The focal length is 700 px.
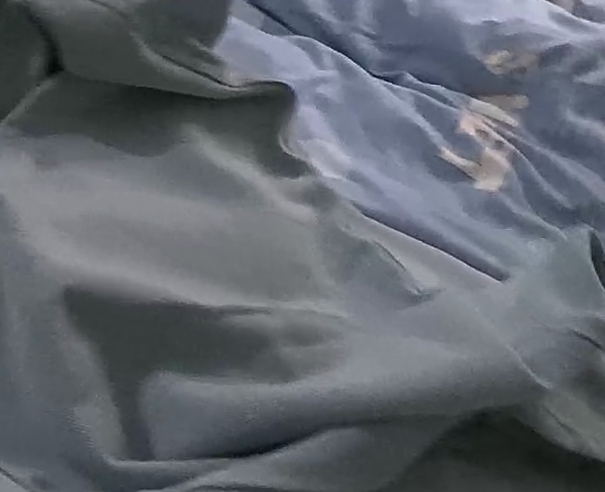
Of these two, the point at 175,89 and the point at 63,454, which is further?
the point at 175,89

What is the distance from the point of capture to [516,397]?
0.248 m

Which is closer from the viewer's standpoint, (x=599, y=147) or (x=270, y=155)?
(x=270, y=155)

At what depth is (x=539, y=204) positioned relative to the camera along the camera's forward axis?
0.642m

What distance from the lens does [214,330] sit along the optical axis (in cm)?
26.0

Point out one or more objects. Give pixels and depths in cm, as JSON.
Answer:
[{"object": "crumpled grey-blue garment", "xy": [158, 324], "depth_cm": 25.1}]

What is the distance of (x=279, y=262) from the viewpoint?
311 millimetres

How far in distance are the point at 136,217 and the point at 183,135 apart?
64 mm

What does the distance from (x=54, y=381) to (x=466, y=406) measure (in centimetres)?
14.8

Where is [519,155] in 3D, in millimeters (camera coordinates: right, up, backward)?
(217, 95, -682)

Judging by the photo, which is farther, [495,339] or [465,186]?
[465,186]

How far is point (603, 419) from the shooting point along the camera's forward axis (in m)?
0.316

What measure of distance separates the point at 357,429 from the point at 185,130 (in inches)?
6.99

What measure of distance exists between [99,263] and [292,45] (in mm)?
596

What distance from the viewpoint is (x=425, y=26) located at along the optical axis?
82.7cm

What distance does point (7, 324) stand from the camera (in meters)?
0.228

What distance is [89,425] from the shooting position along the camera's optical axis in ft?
0.719

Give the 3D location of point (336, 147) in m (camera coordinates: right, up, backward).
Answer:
(0.029, 0.090, -0.637)
